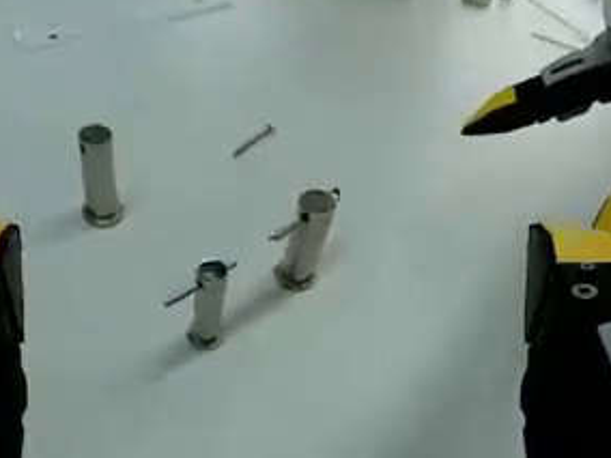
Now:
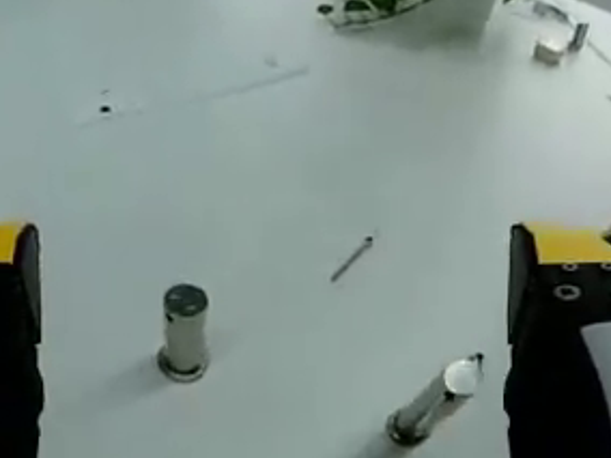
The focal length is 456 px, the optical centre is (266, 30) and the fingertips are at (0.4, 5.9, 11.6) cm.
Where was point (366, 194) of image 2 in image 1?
[273, 95]
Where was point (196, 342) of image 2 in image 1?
[109, 184]
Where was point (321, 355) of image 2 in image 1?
[220, 211]
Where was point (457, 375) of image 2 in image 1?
[312, 200]
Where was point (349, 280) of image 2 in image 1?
[250, 156]
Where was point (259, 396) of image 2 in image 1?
[164, 239]
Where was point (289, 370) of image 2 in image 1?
[191, 221]
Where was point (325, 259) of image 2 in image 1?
[230, 140]
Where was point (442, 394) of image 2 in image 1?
[300, 218]
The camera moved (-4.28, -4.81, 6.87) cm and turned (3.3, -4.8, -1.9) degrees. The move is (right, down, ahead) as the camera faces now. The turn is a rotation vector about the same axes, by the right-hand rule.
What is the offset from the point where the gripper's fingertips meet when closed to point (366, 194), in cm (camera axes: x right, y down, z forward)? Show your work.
Same point in image 1: (273, 95)
Lens distortion: too large to triangulate
Depth: about 35.1 cm
Right of the camera: about 8.2 cm
Down from the camera: about 13.5 cm
From the fingertips = (right, down, depth) - fingertips = (8.2, 13.5, 35.1) - (0.4, 5.9, 11.6) = (7.8, 7.6, 23.5) cm
If I closed now, would that point be between the fingertips? no
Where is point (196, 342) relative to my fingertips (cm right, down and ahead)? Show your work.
Same point in image 1: (109, 184)
Lens distortion: too large to triangulate
Depth: about 17.5 cm
Right of the camera: about -3.3 cm
Down from the camera: about 14.6 cm
From the fingertips = (right, down, depth) - fingertips = (-3.3, 14.6, 17.5) - (0.4, 5.9, 11.6) = (-3.7, 8.7, 5.9) cm
If I closed now, would that point be between the fingertips? no
